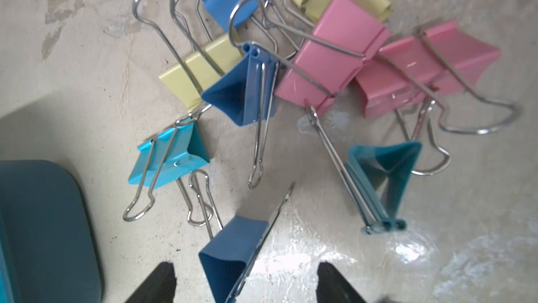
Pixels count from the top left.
Input: Robot, how far forward along the tool axis is the blue binder clip located at (394, 170) from your fingertips? Use cm.
Output: 2.1
Input: Is the pink clip located at (345, 26) positioned less than 5.5 cm from the arm's fingertips?
Output: nope
Input: For a straight-on approach to the blue binder clip located at (394, 170), what lateral and vertical repositioning does the gripper need first? Use cm. Use signs: + is right and up.
Output: (6.4, 3.7)
